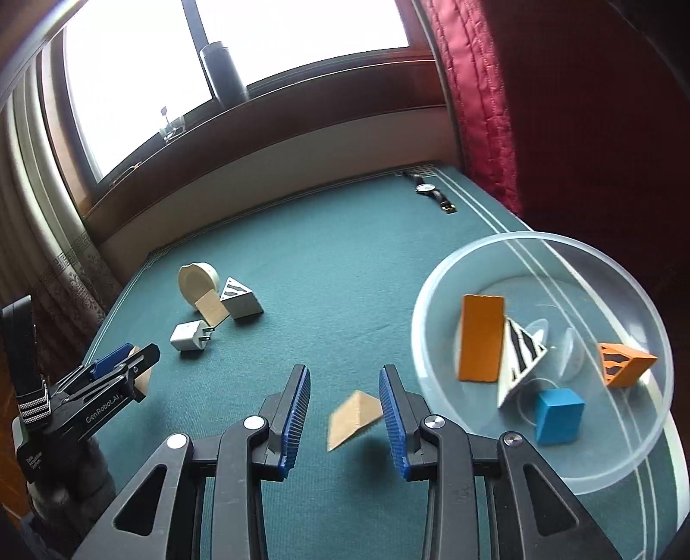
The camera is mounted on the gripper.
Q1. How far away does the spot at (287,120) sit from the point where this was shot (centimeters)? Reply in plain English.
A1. Relative to the camera, the spot at (287,120) sits at a depth of 43.5 centimeters.

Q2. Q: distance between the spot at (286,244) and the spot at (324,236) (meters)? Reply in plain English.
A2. The distance separating the spot at (286,244) and the spot at (324,236) is roughly 0.058 meters.

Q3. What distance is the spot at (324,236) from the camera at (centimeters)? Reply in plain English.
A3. From the viewpoint of this photo, the spot at (324,236) is 36.2 centimeters away.

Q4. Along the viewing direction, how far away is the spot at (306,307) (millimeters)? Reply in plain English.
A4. The range from the camera to the spot at (306,307) is 266 millimeters.

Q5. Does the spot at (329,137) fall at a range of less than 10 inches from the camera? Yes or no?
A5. no

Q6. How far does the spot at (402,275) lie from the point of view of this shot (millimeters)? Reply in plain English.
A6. From the viewpoint of this photo, the spot at (402,275) is 264 millimeters away.

